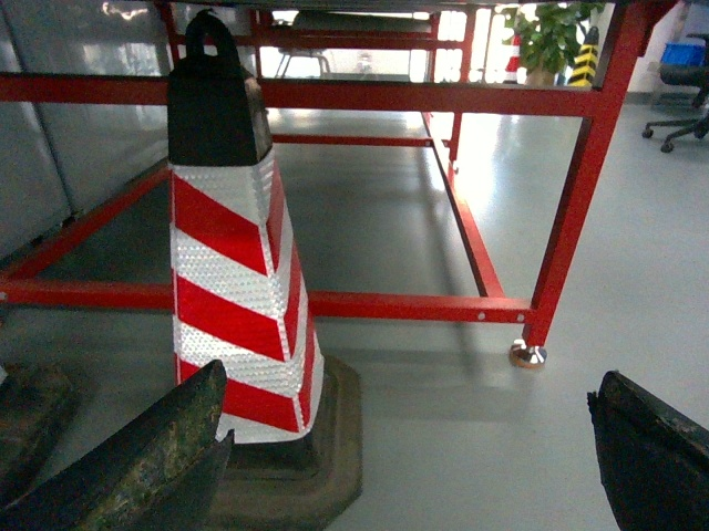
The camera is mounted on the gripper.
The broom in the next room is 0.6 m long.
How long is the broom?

0.6 m

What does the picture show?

A red and white striped traffic cone with a black top stands beside a red metal frame on a grey floor, with a potted plant and part of an office chair in the background.

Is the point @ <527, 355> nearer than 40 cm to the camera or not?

no

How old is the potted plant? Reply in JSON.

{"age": null, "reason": "can't tell from the photo"}

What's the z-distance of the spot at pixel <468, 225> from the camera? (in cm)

120.3 cm

